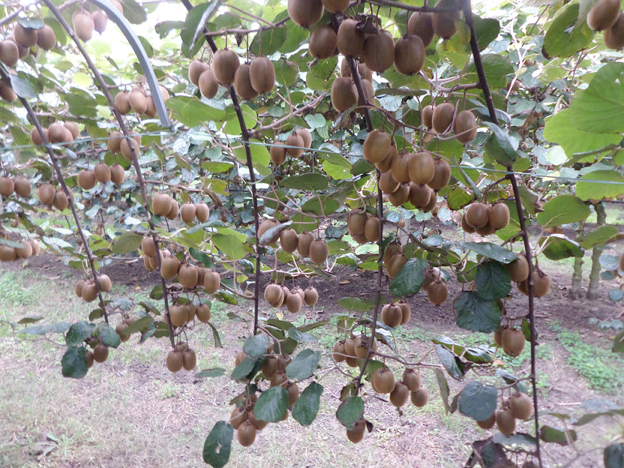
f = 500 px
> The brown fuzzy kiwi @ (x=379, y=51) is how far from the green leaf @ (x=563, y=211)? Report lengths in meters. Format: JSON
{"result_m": 0.463}
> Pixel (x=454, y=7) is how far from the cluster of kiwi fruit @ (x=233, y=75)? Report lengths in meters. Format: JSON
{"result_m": 0.415}
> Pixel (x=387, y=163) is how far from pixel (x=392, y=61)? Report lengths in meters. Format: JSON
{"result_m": 0.171}
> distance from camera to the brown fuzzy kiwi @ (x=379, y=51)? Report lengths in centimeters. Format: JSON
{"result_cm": 77.2}
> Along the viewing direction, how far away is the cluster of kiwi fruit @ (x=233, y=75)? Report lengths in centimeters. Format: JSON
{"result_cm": 94.2}
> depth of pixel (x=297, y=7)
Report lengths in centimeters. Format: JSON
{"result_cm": 74.6}
